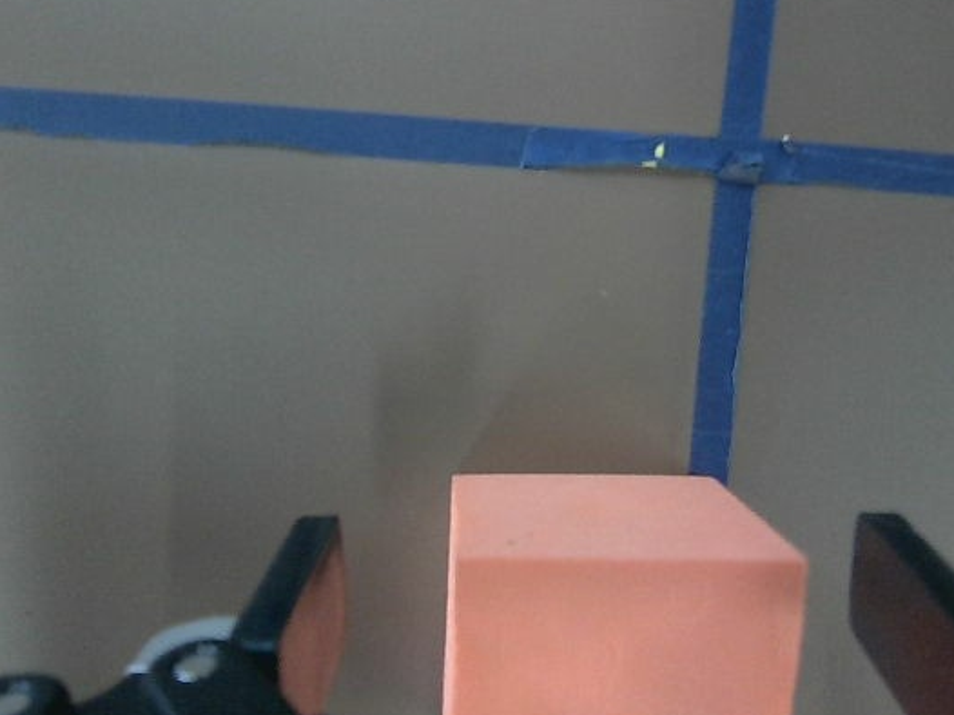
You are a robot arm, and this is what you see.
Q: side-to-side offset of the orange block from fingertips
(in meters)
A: Right: 0.004 metres
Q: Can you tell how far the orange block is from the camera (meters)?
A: About 0.142 metres
